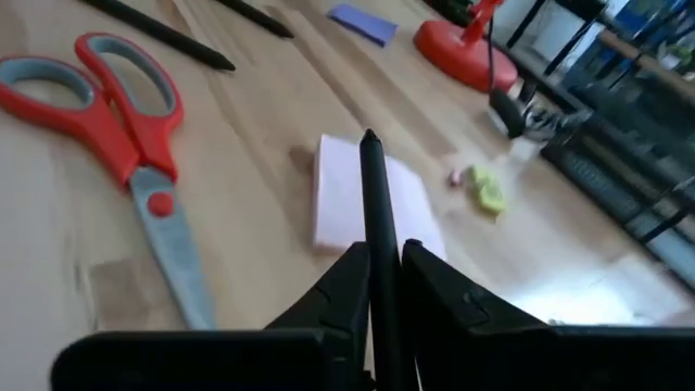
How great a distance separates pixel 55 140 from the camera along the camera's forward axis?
153mm

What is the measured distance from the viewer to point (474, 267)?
209 millimetres

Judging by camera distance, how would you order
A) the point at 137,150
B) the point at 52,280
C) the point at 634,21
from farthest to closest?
the point at 634,21, the point at 137,150, the point at 52,280

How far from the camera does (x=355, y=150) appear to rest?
21.9 centimetres

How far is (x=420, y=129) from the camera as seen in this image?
0.993 feet

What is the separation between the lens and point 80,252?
0.416ft

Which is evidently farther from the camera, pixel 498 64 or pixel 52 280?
pixel 498 64

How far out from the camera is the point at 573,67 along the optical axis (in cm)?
293.7

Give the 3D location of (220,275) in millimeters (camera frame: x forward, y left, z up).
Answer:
(143, 54, -32)

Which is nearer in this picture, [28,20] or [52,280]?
[52,280]

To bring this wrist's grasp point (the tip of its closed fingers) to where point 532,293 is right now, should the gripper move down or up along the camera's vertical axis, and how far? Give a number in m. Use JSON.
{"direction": "down", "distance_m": 0.042}

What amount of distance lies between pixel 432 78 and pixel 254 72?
0.727ft

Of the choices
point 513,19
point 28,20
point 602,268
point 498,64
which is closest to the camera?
point 28,20

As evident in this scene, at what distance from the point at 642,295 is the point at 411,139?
8.37 inches

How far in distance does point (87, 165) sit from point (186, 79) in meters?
0.09

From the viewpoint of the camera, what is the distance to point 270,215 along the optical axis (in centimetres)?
17.4

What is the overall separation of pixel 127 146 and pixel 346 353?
15.2 cm

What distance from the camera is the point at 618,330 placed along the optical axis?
0.117ft

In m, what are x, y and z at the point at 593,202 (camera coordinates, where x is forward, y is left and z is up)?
(0.348, -0.238, -0.007)

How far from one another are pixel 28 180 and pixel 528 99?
49.8 cm

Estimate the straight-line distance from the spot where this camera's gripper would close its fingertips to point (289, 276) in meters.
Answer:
0.06

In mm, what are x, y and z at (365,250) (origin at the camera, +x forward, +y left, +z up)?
(97, -3, -15)

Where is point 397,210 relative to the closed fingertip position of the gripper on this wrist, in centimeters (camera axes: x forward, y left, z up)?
(9.6, -1.5, 1.0)

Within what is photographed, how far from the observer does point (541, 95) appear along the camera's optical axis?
54.2cm

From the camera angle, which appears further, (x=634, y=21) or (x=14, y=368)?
(x=634, y=21)

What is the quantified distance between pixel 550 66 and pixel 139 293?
3759 mm

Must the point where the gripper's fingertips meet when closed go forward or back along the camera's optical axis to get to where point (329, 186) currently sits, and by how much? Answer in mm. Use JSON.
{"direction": "forward", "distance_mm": 83}
